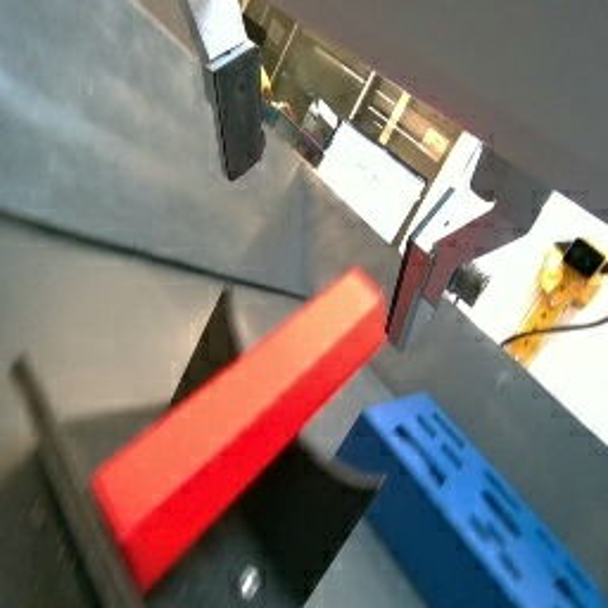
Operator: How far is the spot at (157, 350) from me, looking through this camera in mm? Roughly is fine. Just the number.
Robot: 275
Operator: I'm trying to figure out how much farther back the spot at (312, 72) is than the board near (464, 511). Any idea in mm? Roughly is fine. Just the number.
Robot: 3029
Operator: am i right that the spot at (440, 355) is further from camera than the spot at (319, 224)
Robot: No.
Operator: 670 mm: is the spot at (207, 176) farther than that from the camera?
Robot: No.
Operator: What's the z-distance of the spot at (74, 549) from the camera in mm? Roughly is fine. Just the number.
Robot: 147
